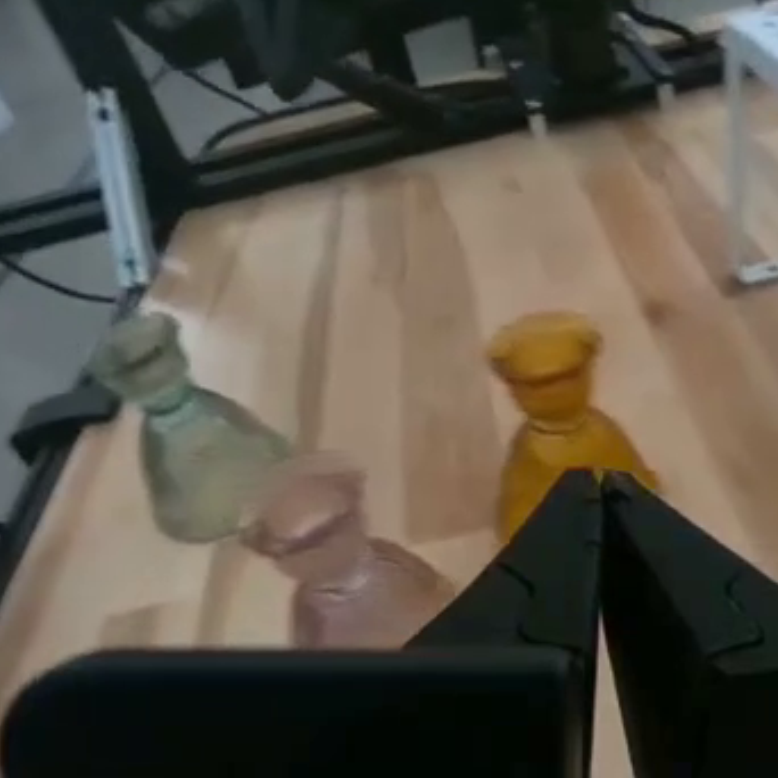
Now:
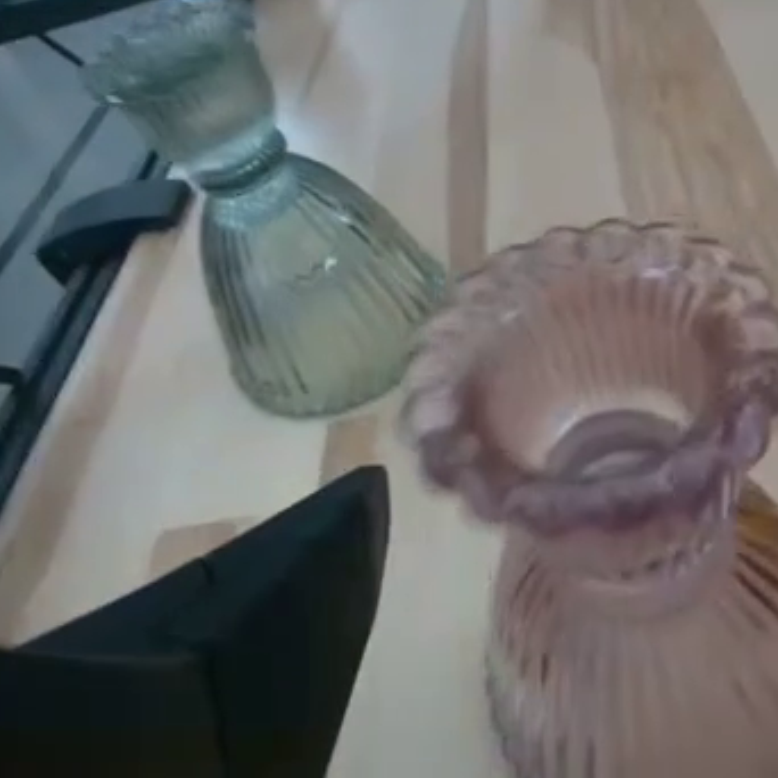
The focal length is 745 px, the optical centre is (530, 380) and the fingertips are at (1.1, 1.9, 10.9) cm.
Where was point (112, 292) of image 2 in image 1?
[67, 466]
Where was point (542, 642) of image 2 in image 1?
[304, 622]
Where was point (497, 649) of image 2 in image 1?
[287, 632]
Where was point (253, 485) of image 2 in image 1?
[167, 584]
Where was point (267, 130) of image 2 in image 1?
[183, 381]
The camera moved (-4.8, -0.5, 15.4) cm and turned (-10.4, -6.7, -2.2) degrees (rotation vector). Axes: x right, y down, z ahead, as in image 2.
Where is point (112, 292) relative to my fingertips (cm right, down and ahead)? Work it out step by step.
Same point in image 1: (67, 466)
Lens distortion: small
Without the rotation = (67, 466) rotated by (10.4, 6.7, 2.2) degrees = (181, 314)
Parallax in x = 181 - 112 = 69 px
Pixels from centre = 181 - 530 = -349 px
Depth = (focal length * move right - pixels from centre * move ahead) / parallax = (745 * (-4.8) - (-349) * 15.4) / 69 = (-3576 - (-5374.6)) / 69 = 1798.6 / 69 = 26.1 cm
Right of the camera = (x - centre x) * depth / focal length = (112 - 530) * 26.1 / 745 = -14.6 cm
Down from the camera = (y - centre y) * depth / focal length = (292 - 380) * 26.1 / 745 = -3.1 cm
From the fingertips = (right, down, depth) - fingertips = (-14.6, -3.1, 26.1) - (1.1, 1.9, 10.9) = (-15.7, -5.0, 15.2) cm
Is that point where the fingertips would close? no
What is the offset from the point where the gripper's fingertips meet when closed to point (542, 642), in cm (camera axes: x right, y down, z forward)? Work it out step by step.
Same point in image 1: (304, 622)
Lens distortion: small
Without the rotation = (304, 622) rotated by (10.4, 6.7, 2.2) degrees = (397, 468)
Parallax in y = 468 - 642 = -174 px
Pixels from centre = 468 - 380 = 88 px
Depth = (focal length * move down - pixels from centre * move ahead) / parallax = (745 * (-0.5) - 88 * 15.4) / (-174) = (-372.5 - 1355.2) / (-174) = -1727.7 / (-174) = 9.9 cm
Right of the camera = (x - centre x) * depth / focal length = (542 - 530) * 9.9 / 745 = 0.2 cm
Down from the camera = (y - centre y) * depth / focal length = (642 - 380) * 9.9 / 745 = 3.5 cm
From the fingertips = (right, down, depth) - fingertips = (0.2, 3.5, 9.9) - (1.1, 1.9, 10.9) = (-0.9, 1.6, -1.0) cm
Is that point where the fingertips would close? maybe
